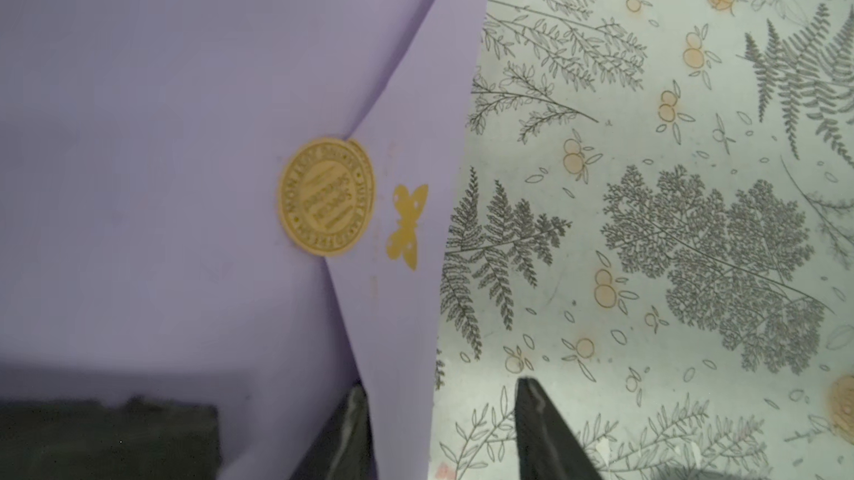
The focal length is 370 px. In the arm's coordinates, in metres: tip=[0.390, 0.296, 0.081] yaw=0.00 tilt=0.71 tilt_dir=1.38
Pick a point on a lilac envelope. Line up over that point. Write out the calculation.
Lilac envelope: pixel (147, 84)
Spot straight below the gripper: (422, 354)
Error right in the picture ~ -0.061 m
Error up in the picture ~ 0.059 m
Picture right, in the arm's axes = (cos(yaw), sin(yaw)) = (cos(0.00), sin(0.00)) = (1.000, 0.000)
Picture up, in the arm's axes = (-sin(yaw), cos(yaw)) = (0.000, 1.000)
Move = error right * picture right + error up * picture up = -0.061 * (1.000, 0.000) + 0.059 * (0.000, 1.000) = (-0.061, 0.059) m
New position = tip + move = (0.390, 0.296) + (-0.061, 0.059) = (0.329, 0.355) m
Distance to move = sqrt((-0.061)**2 + 0.059**2) = 0.085 m
Lined up before the move (within 0.02 m)? 0.085 >= 0.02, so no
